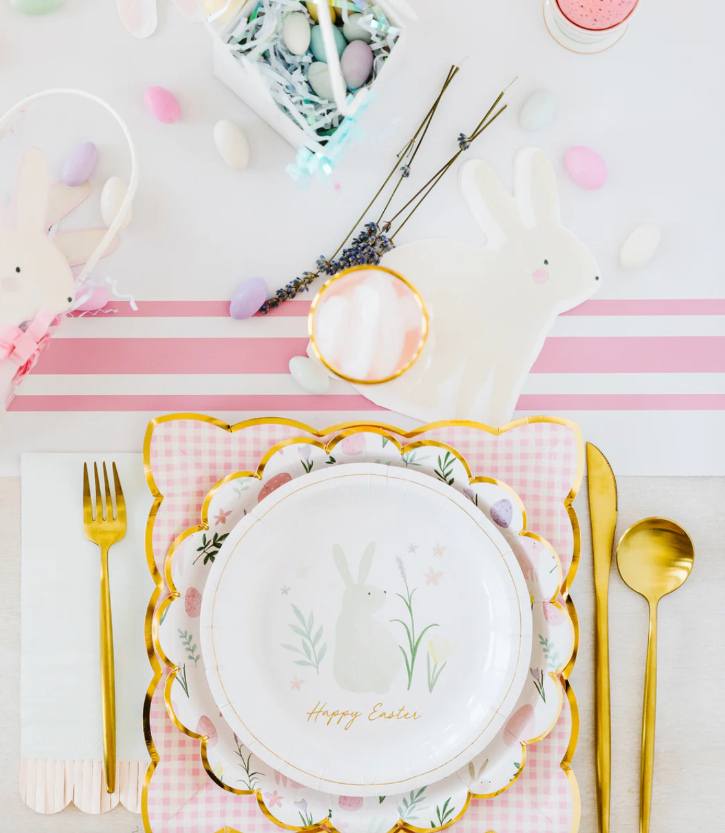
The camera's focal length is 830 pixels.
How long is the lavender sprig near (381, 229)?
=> About 8.3 in.
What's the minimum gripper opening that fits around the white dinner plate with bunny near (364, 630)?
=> About 7.7 in.
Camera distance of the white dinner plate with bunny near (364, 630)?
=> About 19.4 in.
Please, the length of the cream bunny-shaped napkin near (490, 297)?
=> About 6.9 in.
